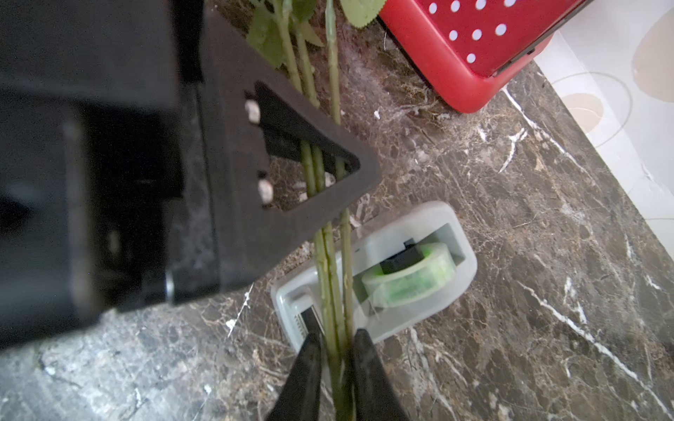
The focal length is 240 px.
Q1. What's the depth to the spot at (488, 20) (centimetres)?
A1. 15.9

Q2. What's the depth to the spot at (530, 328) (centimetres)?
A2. 20.8

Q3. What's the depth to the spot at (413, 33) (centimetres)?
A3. 19.1

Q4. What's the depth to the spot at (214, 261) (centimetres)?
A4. 4.8

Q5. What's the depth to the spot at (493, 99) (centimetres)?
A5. 25.1

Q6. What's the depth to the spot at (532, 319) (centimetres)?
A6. 21.0

